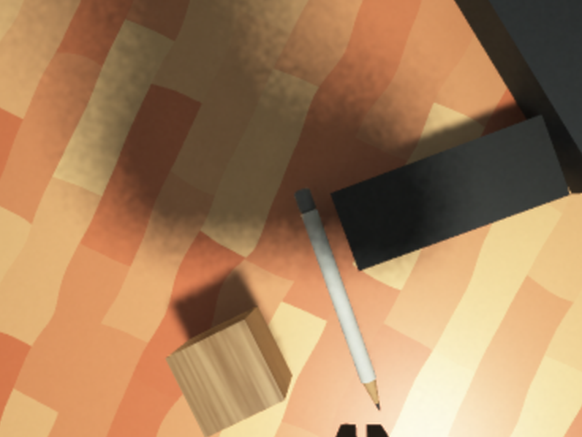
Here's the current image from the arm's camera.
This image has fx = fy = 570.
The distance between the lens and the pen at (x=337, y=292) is 230 millimeters.
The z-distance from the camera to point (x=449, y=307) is 233 millimeters.
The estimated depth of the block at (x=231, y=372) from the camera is 207 millimeters.
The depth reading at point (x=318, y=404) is 238 millimeters.
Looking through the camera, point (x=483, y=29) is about 222 millimeters away.
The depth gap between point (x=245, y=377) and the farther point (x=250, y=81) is 34 millimeters.
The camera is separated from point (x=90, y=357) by 247 millimeters.
